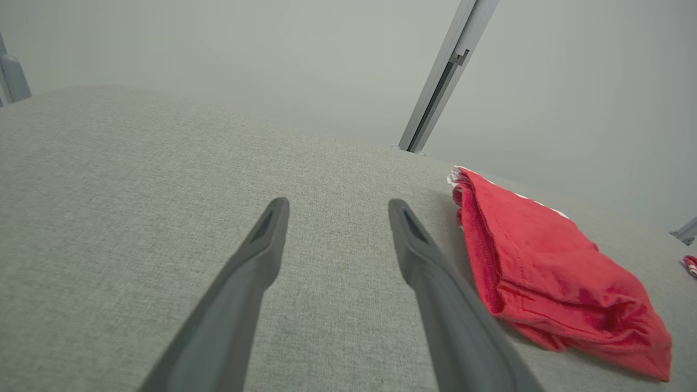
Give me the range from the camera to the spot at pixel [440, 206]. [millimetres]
roughly 286 millimetres
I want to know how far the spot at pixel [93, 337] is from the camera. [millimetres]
roughly 121 millimetres
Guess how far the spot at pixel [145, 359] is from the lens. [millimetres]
roughly 121 millimetres
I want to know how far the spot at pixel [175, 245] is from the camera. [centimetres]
roughly 17.1 centimetres
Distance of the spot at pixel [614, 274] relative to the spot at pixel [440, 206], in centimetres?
roughly 14.4 centimetres
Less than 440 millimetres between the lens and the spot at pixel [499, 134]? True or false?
false
